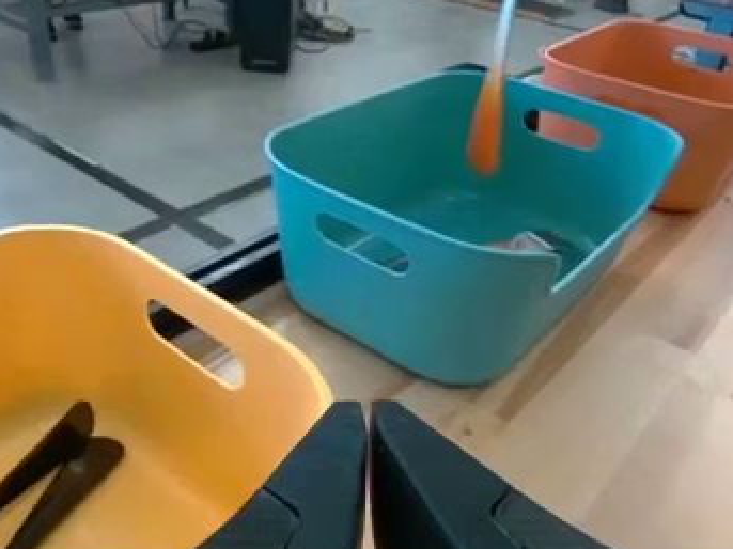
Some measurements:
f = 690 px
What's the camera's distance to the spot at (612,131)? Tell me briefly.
In this image, the depth of the spot at (612,131) is roughly 0.401 meters.
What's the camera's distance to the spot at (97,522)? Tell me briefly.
In this image, the depth of the spot at (97,522) is roughly 0.222 meters.
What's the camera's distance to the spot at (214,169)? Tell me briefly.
In this image, the depth of the spot at (214,169) is roughly 2.477 meters.
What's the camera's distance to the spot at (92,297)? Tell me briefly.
In this image, the depth of the spot at (92,297) is roughly 0.238 meters.
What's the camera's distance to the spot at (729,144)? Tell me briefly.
In this image, the depth of the spot at (729,144) is roughly 0.454 meters.
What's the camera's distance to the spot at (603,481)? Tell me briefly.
In this image, the depth of the spot at (603,481) is roughly 0.271 meters.
